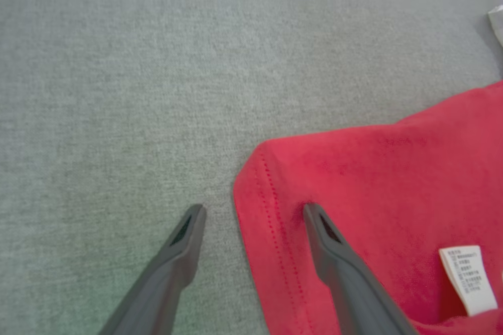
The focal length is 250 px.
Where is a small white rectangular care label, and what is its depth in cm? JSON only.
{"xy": [461, 257], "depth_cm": 11.7}
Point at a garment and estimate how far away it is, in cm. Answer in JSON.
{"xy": [449, 179], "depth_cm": 13.8}
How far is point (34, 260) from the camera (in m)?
0.09
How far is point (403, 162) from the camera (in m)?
0.13
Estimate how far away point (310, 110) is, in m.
0.13
